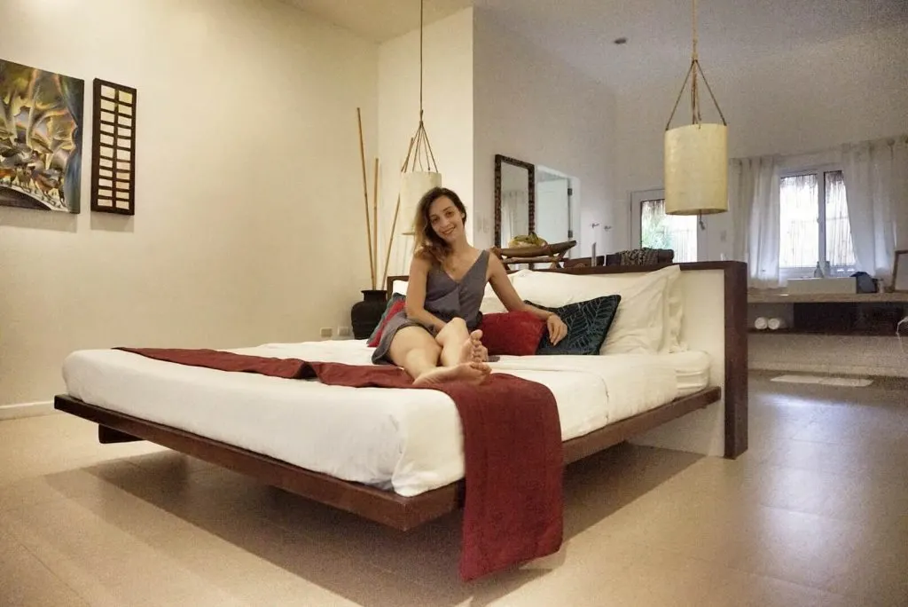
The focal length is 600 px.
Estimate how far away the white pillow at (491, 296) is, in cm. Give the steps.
Opposite edges: (487, 282), (506, 311)
True size ≈ 18.2 cm
Size in the image = √((506 − 487)² + (311 − 282)²) = 35 px
Distance = focal length × true size / size in the image = 600 × 18.2 / 35 = 312.0 cm
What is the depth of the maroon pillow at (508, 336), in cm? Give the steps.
Opposite edges: (480, 328), (546, 328)
True size ≈ 29.2 cm
Size in the image = 546 − 480 = 66 px
Distance = focal length × true size / size in the image = 600 × 29.2 / 66 = 265.5 cm
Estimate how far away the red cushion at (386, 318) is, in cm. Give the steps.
Opposite edges: (402, 297), (367, 346)
True size ≈ 29.9 cm
Size in the image = √((402 − 367)² + (346 − 297)²) = 60 px
Distance = focal length × true size / size in the image = 600 × 29.9 / 60 = 299.0 cm
